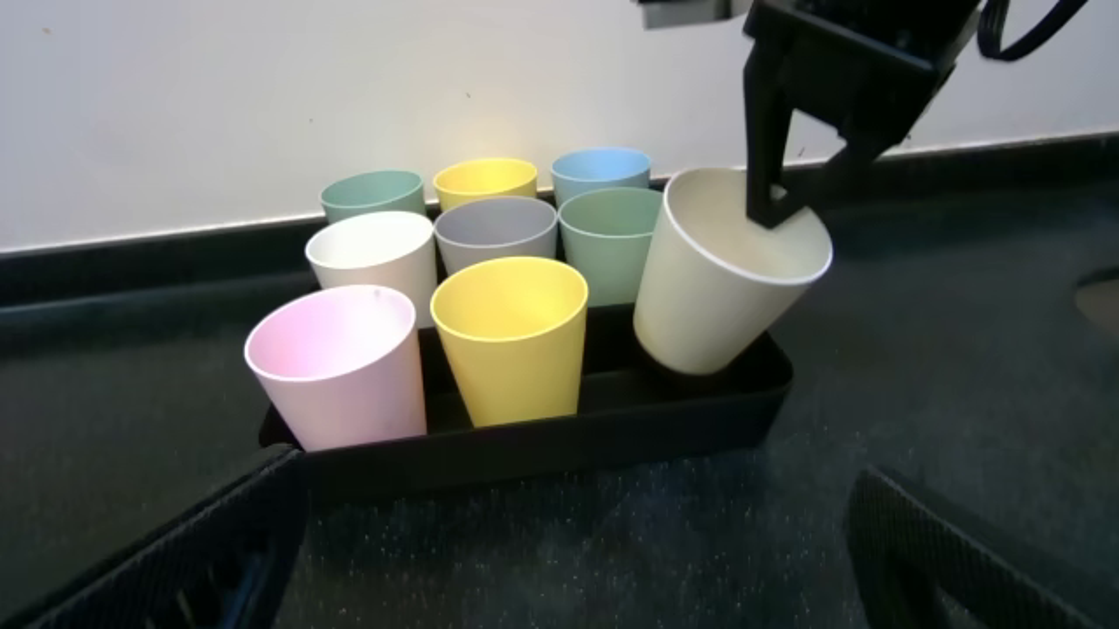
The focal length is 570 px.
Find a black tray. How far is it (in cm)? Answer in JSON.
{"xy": [658, 413], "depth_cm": 26.8}
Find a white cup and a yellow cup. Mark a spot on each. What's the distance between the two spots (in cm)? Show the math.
White cup: pixel (397, 262), depth ~ 32.7 cm
Yellow cup: pixel (511, 303), depth ~ 30.9 cm
Difference in the image plane ~ 7.1 cm
Depth difference = 32.7 - 30.9 = 1.8 cm
Total distance = sqrt(difference in the image plane**2 + depth difference**2) = sqrt(7.1**2 + 1.8**2) = 7.3 cm
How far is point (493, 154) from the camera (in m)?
0.49
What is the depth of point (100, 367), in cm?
40.0
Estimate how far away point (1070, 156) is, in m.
0.53
